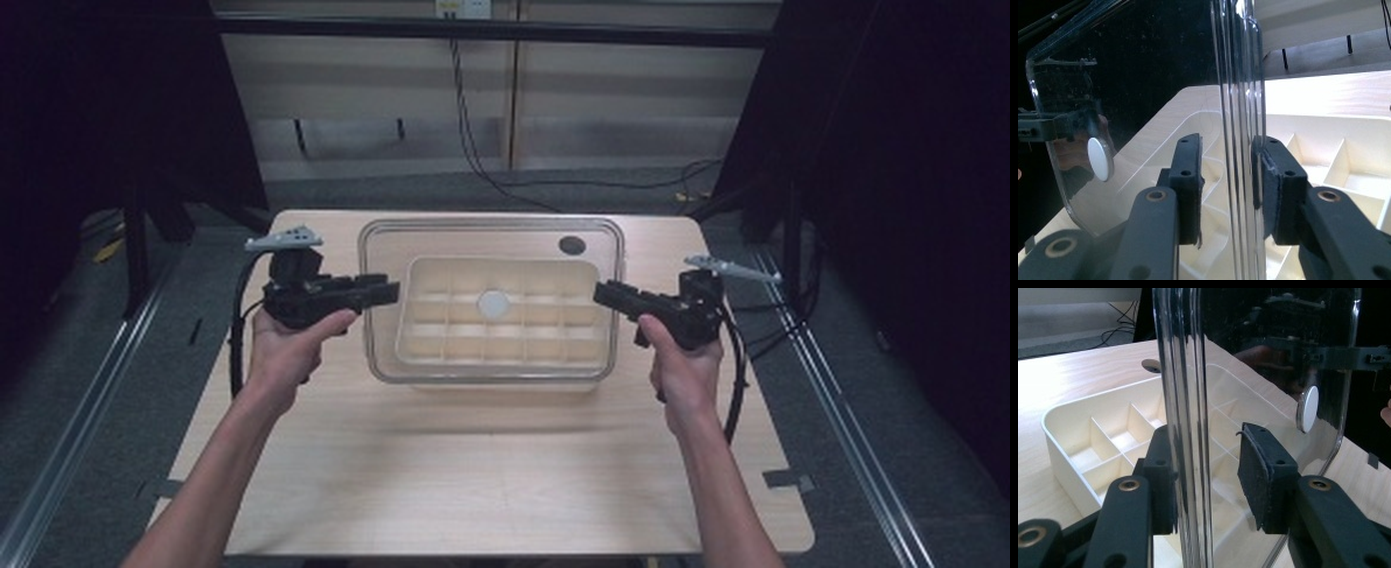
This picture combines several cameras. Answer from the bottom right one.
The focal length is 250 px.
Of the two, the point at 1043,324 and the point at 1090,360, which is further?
the point at 1043,324

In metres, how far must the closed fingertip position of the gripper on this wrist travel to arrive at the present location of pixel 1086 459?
0.236

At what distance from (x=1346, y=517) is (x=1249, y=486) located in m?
0.037

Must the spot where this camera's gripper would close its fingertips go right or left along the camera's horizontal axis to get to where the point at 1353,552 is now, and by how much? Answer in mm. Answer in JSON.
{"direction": "right", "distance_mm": 27}

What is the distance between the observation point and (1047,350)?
1.409 meters

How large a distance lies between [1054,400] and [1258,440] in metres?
0.344

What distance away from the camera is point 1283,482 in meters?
0.077

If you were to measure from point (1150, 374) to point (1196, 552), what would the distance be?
42.2 centimetres

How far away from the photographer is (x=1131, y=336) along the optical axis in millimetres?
1849

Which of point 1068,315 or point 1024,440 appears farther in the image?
point 1068,315

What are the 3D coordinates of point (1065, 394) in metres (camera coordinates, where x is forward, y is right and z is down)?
(0.358, -0.205, -0.049)

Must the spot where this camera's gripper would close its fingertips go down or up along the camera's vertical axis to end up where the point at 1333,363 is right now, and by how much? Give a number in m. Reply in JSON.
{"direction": "up", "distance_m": 0.076}

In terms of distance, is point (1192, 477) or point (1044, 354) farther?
point (1044, 354)

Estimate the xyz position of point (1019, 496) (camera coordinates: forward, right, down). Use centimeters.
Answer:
(24.2, -18.8, 6.9)

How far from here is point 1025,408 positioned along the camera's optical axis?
1.035 feet

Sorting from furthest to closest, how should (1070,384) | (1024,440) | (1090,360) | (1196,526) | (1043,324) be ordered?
(1043,324) → (1090,360) → (1070,384) → (1024,440) → (1196,526)

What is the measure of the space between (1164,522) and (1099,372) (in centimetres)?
40.2

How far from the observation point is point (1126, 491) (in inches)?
2.65

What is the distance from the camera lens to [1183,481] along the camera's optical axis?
81 mm

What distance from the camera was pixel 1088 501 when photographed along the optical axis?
0.701 feet

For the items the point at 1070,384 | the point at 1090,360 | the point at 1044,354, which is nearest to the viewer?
the point at 1070,384

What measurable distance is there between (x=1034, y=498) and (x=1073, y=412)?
97 millimetres

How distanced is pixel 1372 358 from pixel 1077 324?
1.887m

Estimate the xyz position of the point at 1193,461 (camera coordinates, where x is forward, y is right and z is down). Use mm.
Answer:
(80, -4, 11)

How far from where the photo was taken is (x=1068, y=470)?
0.219 m

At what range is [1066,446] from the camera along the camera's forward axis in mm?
282

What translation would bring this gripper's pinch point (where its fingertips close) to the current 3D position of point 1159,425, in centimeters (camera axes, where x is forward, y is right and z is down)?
(26.5, -6.9, -1.2)
